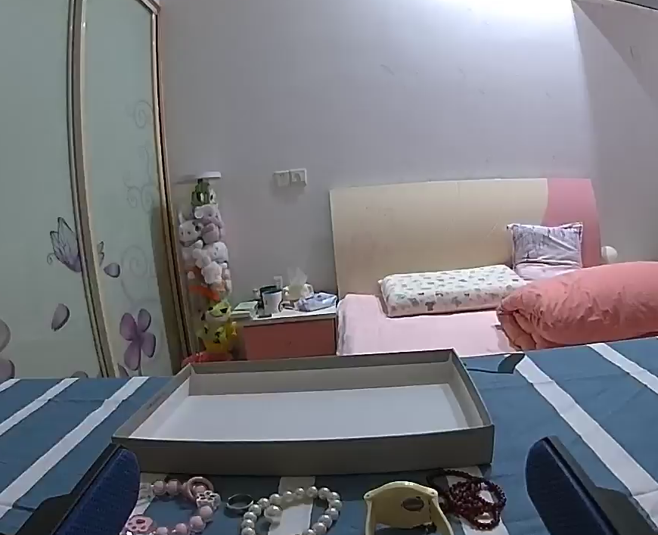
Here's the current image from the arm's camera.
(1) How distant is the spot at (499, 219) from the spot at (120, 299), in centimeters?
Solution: 188.8 cm
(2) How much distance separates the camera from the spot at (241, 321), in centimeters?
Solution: Roughly 219.3 cm.
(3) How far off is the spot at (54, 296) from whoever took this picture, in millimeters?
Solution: About 1404 mm from the camera.
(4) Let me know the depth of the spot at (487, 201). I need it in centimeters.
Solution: Close to 234.7 cm.
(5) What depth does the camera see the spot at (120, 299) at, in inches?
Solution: Around 72.8 in.
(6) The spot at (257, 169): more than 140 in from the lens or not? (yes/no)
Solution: no
